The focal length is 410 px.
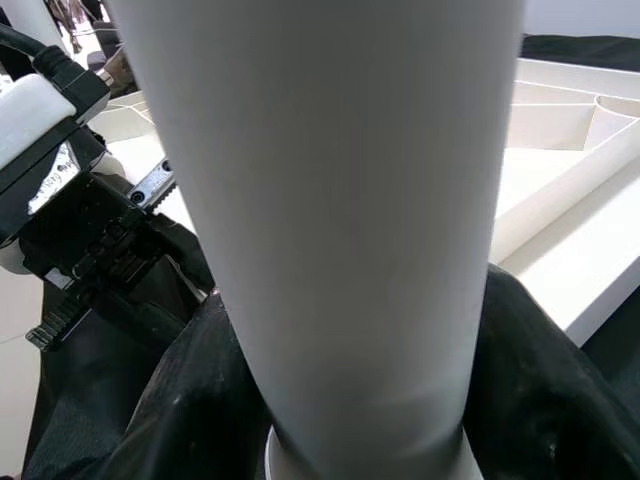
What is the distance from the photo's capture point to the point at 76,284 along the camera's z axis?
0.17 m

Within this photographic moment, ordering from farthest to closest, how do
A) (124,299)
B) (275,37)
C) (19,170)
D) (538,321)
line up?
(124,299), (19,170), (538,321), (275,37)

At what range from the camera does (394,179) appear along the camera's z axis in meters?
0.05

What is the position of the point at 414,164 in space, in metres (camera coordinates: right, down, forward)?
(0.011, -0.009, 0.048)

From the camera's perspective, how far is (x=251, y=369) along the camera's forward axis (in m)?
0.06

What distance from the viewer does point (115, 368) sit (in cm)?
21.3

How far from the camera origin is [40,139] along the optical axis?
103 millimetres

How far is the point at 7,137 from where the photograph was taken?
0.329ft

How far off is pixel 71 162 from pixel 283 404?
89 mm

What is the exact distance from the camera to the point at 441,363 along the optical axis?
0.05 meters

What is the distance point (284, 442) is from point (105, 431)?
0.560ft

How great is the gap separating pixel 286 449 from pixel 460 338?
3.4 centimetres

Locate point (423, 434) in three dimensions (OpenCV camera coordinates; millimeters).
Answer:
(15, 29, 59)

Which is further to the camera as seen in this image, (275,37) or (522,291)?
(522,291)

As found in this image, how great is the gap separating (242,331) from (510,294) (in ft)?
0.14

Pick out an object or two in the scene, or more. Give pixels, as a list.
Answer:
- white tube [340, 200]

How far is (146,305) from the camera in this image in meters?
0.18

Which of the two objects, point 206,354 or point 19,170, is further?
point 19,170
